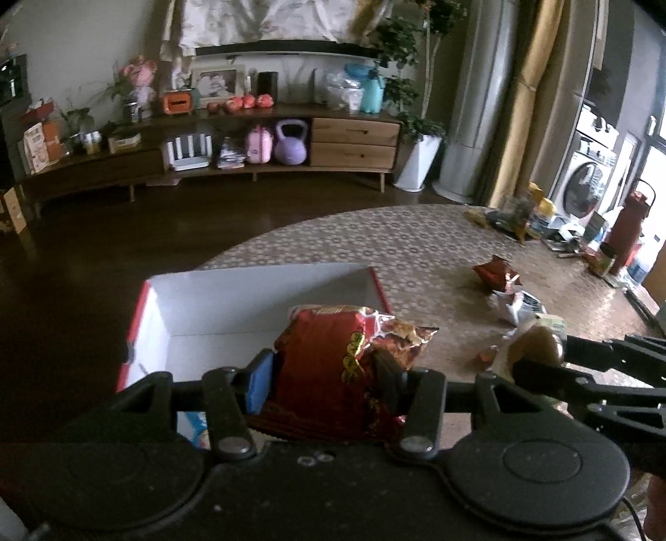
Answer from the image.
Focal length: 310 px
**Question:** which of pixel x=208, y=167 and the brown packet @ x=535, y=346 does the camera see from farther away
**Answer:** pixel x=208, y=167

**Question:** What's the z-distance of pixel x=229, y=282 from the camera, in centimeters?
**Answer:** 35.7 centimeters

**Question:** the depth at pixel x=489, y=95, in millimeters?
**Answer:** 1393 millimeters

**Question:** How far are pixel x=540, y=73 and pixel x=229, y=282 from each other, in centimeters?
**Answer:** 200.3 centimeters

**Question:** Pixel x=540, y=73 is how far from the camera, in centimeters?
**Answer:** 116.3 centimeters

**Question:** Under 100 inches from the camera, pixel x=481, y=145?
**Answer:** yes

